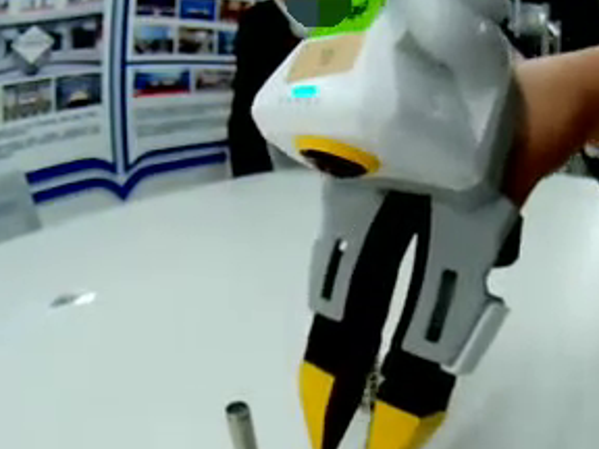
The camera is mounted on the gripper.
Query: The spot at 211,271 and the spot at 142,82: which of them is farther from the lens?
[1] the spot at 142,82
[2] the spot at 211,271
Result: 1
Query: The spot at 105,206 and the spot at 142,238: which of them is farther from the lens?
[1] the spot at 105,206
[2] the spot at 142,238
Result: 1
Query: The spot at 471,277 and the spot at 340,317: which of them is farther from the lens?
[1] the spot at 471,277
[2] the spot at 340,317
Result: 2
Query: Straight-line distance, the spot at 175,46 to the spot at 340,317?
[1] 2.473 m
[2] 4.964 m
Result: 1
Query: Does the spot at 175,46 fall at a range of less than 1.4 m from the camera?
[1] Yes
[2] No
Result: 2
